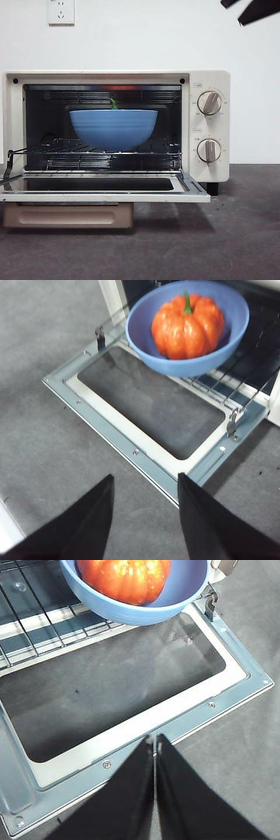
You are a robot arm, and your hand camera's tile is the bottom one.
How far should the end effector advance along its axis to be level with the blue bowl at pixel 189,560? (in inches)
About 9.7 in.
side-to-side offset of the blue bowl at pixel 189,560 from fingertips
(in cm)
3.5 cm to the right.
